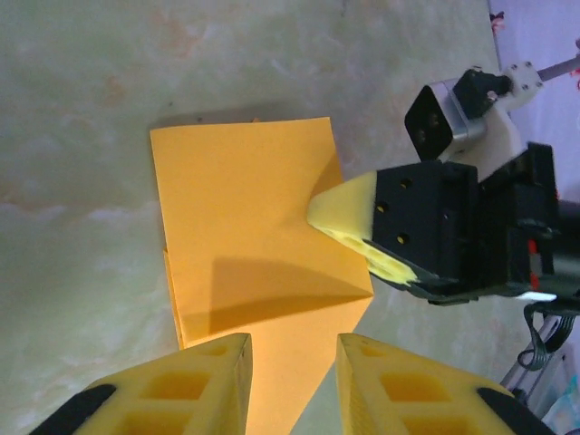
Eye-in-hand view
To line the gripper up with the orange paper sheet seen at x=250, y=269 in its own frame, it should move 2 cm to the left and 3 cm down.
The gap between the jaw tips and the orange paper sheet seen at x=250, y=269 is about 8 cm.
